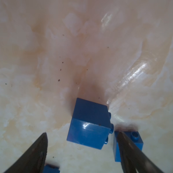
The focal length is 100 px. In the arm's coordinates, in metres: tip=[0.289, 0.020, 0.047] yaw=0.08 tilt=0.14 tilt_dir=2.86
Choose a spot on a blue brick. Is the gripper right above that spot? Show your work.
Blue brick: at (90, 124)
Going straight down, the gripper lands at: (81, 134)
Offset right in the image ≈ 0.008 m
Offset up in the image ≈ 0.013 m
Image right, in the arm's axes = (cos(yaw), sin(yaw)) = (cos(0.08), sin(0.08)) = (0.997, 0.080)
Image up, in the arm's axes = (-sin(yaw), cos(yaw)) = (-0.080, 0.997)
Move = offset right × image right + offset up × image up = 0.008 × (0.997, 0.080) + 0.013 × (-0.080, 0.997) = (0.007, 0.014) m
Target = tip + move = (0.289, 0.020) + (0.007, 0.014) = (0.296, 0.034) m
Distance to move = √(0.007² + 0.014²) = 0.016 m
Lined up (within 0.02 m)? 0.016 < 0.02, so yes
